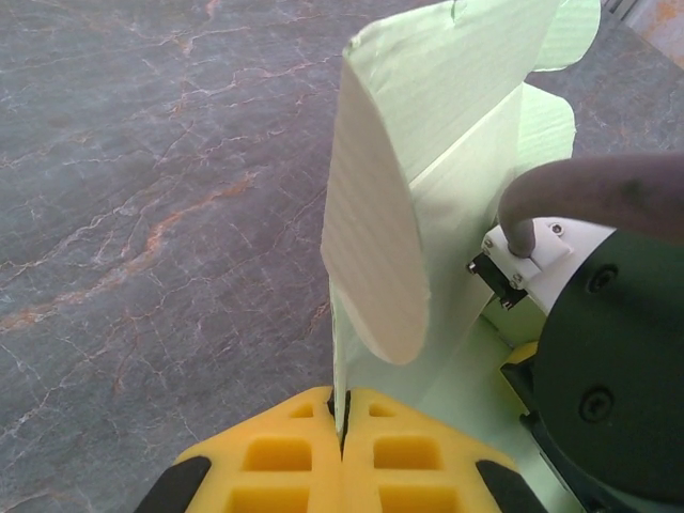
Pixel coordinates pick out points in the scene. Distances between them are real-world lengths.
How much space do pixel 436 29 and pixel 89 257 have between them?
227mm

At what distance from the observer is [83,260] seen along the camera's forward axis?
0.23m

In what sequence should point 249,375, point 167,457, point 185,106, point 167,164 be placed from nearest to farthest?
point 167,457, point 249,375, point 167,164, point 185,106

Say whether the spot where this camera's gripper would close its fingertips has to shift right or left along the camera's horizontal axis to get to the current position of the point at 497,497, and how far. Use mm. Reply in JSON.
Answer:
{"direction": "right", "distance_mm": 20}

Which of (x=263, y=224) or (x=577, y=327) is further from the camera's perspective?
(x=263, y=224)

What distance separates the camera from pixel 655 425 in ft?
0.18

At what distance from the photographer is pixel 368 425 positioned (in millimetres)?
74

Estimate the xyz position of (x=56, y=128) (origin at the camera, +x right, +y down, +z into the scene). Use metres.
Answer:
(-0.189, -0.087, 0.280)

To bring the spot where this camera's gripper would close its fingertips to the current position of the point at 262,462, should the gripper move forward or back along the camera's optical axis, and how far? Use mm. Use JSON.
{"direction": "back", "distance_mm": 21}

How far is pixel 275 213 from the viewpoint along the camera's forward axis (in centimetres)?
27.7

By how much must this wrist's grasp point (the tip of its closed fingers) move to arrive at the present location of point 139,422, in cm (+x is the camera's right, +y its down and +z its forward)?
(-9.3, 4.2, 10.0)

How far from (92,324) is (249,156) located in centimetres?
15.1

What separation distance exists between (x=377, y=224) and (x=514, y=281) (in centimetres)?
9.3

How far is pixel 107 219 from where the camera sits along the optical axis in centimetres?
25.0

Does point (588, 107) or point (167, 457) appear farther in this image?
point (588, 107)

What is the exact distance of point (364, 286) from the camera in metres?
0.08

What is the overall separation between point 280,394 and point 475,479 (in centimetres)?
16.6

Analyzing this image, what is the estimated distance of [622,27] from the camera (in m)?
0.57

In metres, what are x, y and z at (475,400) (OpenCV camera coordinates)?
(0.069, 0.072, 0.210)

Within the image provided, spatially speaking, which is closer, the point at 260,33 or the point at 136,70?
the point at 136,70

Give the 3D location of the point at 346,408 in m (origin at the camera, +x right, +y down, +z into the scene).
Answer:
(0.002, 0.029, 0.081)

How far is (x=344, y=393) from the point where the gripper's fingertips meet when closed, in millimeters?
12

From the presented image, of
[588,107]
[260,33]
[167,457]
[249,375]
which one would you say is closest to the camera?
[167,457]

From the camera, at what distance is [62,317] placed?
213 millimetres

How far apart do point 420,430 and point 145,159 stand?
0.27m

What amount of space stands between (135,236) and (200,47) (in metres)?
0.20

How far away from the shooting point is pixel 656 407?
2.26 inches
